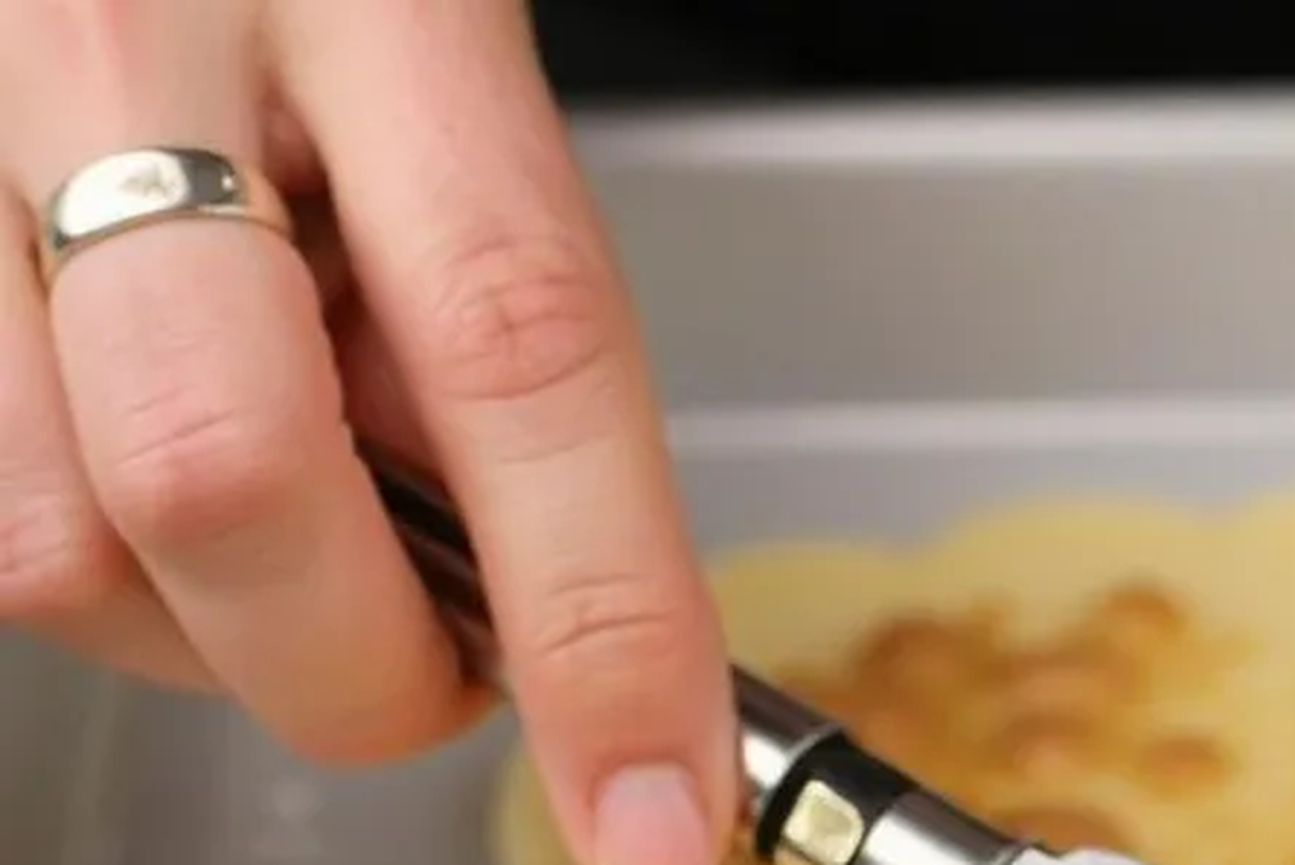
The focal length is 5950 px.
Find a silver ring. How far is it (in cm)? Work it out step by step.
Location: (152, 199)
Edge pixels: (42, 216), (269, 182)
Size in pixels = sqrt((269 - 42)**2 + (216 - 182)**2) = 230 px
Actual size ~ 1.9 cm
Depth = focal length * actual size / size in pixels = 5950 * 1.9 / 230 = 49.2 cm
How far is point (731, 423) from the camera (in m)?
0.66
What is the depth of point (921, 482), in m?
0.65
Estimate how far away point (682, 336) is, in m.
0.66
